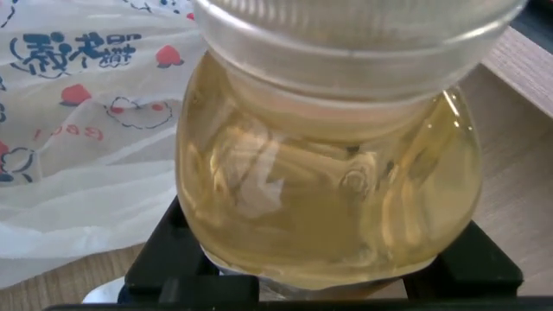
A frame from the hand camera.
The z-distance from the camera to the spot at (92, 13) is 24 cm.
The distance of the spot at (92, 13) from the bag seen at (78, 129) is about 10 cm.
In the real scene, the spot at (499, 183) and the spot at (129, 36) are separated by 43 cm, point to point.
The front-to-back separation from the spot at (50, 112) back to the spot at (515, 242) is 8 cm.
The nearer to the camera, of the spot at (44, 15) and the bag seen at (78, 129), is the spot at (44, 15).
